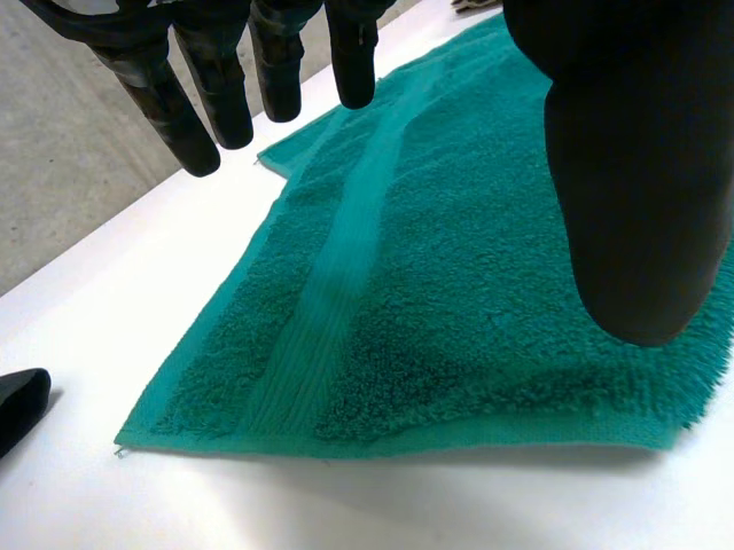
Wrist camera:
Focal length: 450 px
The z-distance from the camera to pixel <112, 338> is 294 millimetres.
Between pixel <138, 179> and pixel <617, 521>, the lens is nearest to pixel <617, 521>.
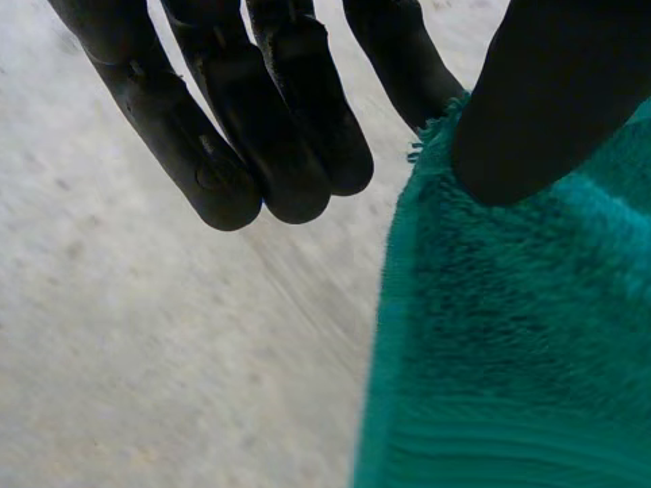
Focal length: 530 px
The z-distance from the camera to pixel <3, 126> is 664 millimetres.
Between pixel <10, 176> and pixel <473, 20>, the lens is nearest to pixel <10, 176>.
